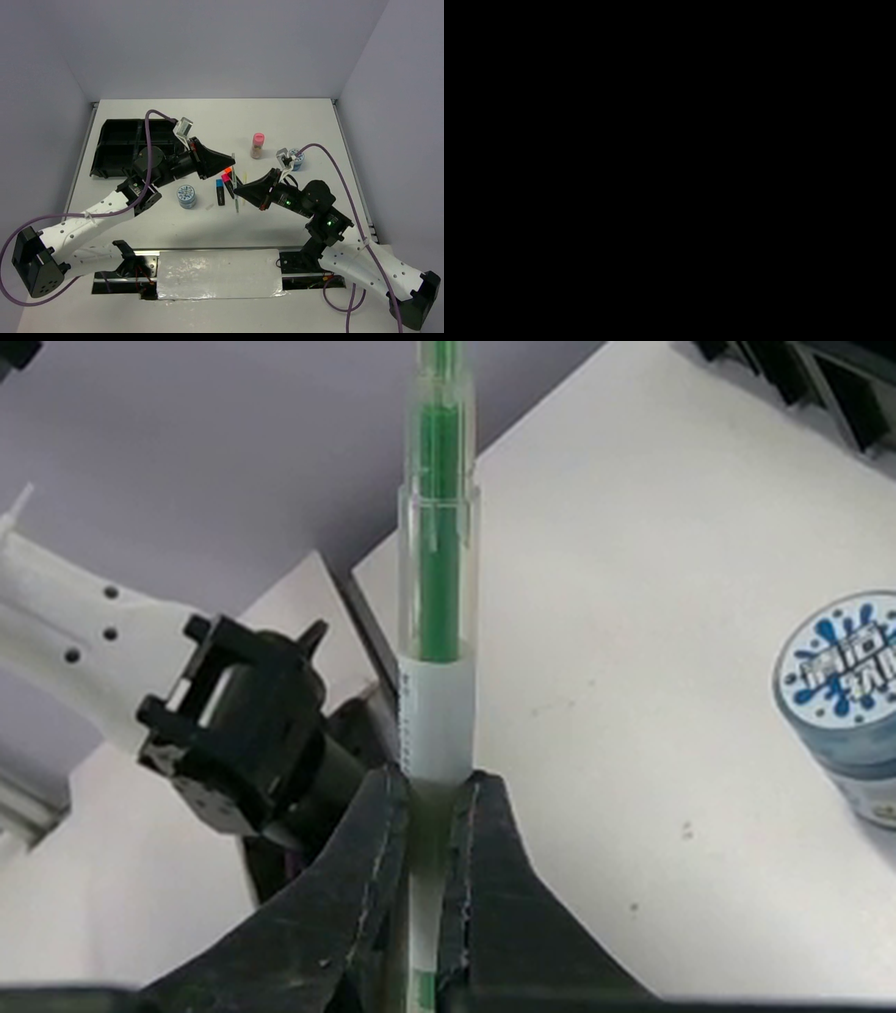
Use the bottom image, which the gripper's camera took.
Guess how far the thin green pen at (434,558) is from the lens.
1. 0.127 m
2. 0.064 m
1
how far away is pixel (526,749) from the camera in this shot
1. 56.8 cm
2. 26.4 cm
1
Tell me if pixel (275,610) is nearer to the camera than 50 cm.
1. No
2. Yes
1
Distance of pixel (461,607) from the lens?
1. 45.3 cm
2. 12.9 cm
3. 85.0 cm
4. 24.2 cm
2
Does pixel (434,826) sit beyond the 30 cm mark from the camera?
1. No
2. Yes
1
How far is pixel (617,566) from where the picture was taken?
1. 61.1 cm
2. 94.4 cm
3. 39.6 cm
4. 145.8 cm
1
